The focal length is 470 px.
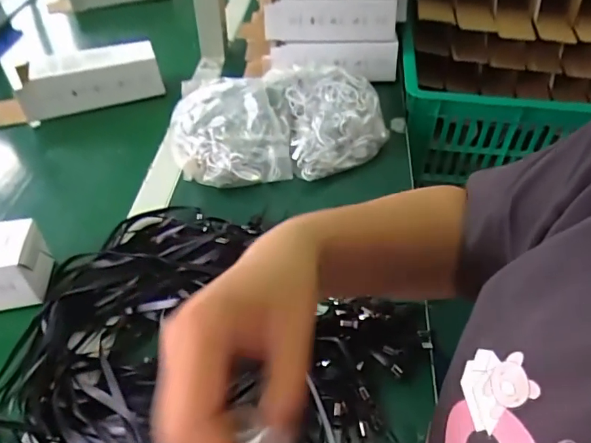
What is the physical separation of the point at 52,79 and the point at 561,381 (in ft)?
2.303

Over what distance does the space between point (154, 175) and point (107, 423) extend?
0.310 m

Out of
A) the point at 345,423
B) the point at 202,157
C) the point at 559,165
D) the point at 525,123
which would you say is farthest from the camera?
the point at 525,123

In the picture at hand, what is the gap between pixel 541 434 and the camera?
0.188m

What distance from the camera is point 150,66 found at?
0.688 m

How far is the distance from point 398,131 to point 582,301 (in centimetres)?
50.5

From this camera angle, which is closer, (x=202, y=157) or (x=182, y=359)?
(x=182, y=359)

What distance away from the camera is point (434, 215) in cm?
37.3

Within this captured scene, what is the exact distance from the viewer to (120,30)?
3.314 feet

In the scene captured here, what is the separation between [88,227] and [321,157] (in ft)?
0.951

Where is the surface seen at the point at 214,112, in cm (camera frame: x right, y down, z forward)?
(-10.5, -14.1, 60.6)

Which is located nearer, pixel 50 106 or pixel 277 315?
pixel 277 315

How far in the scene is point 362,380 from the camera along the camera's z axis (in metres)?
0.407

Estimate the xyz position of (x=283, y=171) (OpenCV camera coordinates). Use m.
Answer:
(-0.014, -0.061, 0.572)

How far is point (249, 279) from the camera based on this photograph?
236 millimetres

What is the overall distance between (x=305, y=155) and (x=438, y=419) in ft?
1.291

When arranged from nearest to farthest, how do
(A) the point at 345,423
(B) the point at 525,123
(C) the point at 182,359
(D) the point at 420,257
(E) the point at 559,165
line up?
(C) the point at 182,359, (E) the point at 559,165, (D) the point at 420,257, (A) the point at 345,423, (B) the point at 525,123

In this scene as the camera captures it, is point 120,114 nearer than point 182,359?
No

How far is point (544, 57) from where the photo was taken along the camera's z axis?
73.9 centimetres

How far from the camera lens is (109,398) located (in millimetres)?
380

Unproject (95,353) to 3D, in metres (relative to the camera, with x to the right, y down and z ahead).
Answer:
(-0.178, 0.118, 0.422)

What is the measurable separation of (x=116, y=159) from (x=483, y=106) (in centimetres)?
49.9

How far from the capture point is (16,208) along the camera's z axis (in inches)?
21.72
